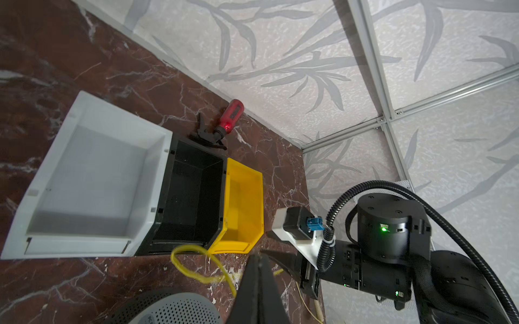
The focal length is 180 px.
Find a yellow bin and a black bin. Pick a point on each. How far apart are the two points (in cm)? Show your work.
Yellow bin: at (242, 231), depth ≈ 45.4 cm
Black bin: at (190, 207), depth ≈ 38.2 cm
Gap in the image plane ≈ 12.6 cm
Depth gap = 45.4 - 38.2 = 7.2 cm
Total distance = sqrt(gap in the image plane^2 + depth gap^2) = sqrt(12.6^2 + 7.2^2) = 14.5 cm
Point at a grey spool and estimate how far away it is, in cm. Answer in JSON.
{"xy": [161, 306], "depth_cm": 24.6}
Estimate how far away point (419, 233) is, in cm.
19.9
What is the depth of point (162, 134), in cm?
30.1
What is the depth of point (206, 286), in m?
0.370
